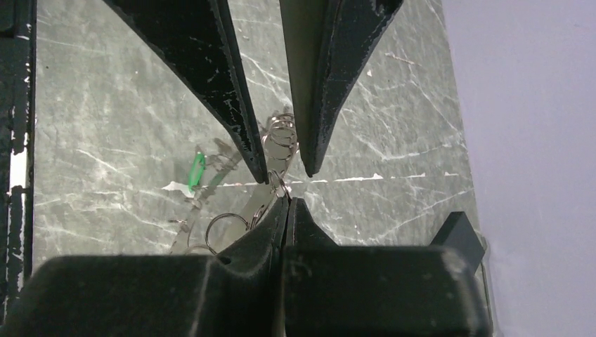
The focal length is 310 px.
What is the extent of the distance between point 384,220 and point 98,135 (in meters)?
0.39

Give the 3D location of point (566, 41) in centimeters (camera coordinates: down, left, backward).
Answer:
(-21.5, -45.1, -51.7)

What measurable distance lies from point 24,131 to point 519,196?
734mm

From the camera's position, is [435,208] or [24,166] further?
[435,208]

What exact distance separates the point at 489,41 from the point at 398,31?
0.20 metres

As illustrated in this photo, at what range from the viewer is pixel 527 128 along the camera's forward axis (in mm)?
567

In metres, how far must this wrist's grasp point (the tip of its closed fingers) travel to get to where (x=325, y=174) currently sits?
0.29

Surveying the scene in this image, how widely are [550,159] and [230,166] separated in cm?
55.5

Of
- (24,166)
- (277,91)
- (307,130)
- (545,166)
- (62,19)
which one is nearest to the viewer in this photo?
(307,130)

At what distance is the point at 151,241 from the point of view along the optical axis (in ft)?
0.99

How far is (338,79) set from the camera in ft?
0.28

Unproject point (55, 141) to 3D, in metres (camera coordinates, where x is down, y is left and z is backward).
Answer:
(-0.023, 0.225, -0.273)

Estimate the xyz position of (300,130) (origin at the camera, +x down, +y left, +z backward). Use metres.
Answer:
(-0.014, 0.001, -0.119)

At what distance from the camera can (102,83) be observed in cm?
30.1

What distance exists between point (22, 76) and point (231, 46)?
311 mm

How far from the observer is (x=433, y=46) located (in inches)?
25.36

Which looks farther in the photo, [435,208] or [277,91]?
[435,208]

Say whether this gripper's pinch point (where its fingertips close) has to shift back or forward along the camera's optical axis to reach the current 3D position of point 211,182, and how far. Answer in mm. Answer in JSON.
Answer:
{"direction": "forward", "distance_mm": 195}

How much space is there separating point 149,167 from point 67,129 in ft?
0.25

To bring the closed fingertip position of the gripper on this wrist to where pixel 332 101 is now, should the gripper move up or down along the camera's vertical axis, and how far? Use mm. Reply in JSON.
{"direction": "up", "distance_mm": 38}

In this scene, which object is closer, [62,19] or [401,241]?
[62,19]

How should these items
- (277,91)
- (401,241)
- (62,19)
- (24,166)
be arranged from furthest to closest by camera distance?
(401,241), (277,91), (62,19), (24,166)

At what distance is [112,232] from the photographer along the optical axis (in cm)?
28.6

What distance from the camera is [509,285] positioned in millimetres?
594

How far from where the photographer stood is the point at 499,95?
60.6 centimetres

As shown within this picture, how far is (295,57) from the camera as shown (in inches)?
4.12

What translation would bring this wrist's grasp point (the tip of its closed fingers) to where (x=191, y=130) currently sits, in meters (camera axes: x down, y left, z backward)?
(-0.059, 0.120, -0.192)
